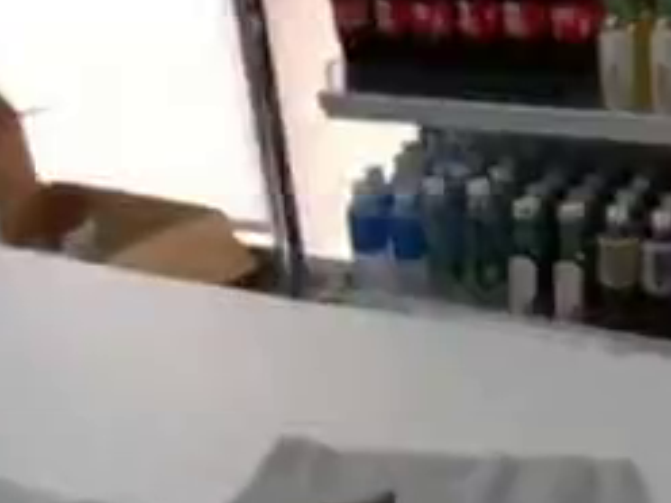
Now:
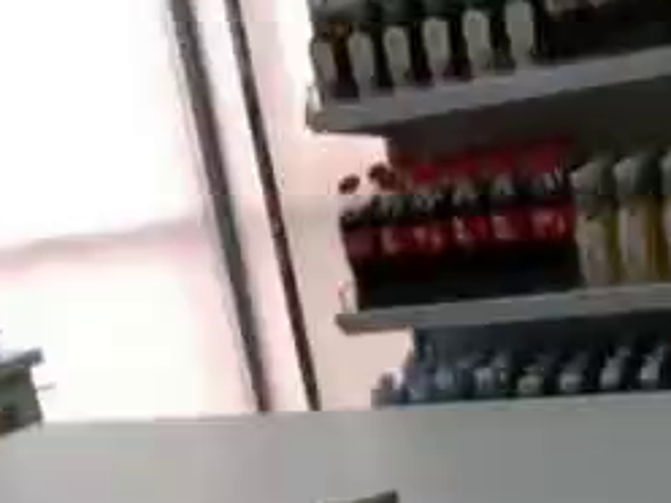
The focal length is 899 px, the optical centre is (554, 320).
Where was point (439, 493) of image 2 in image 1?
[236, 484]
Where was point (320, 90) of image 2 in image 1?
out of view
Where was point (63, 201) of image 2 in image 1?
out of view
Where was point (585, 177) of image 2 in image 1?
out of view
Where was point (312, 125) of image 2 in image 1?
out of view
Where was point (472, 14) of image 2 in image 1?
out of view
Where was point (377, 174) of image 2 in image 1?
out of view
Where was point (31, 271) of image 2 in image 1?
out of view
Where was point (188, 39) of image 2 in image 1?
out of view
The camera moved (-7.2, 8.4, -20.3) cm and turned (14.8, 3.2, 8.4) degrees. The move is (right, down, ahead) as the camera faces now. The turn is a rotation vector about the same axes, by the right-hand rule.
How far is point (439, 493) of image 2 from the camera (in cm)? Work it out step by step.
Match in image 1: (236, 484)
Lens distortion: small
Without the rotation = (236, 484) rotated by (-14.8, -3.2, -8.4) degrees = (194, 804)
Disparity in y = 804 - 493 = 311 px
Pixels from centre = 804 - 320 = 484 px
Depth = (focal length * move down - pixels from centre * move ahead) / disparity = (899 * 8.4 - 484 * (-20.3)) / 311 = (7551.6 - (-9825.2)) / 311 = 17376.8 / 311 = 55.9 cm
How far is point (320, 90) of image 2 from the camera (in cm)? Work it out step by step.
Match in image 1: out of view, so can't triangulate
Depth by eye ~ 157.3 cm
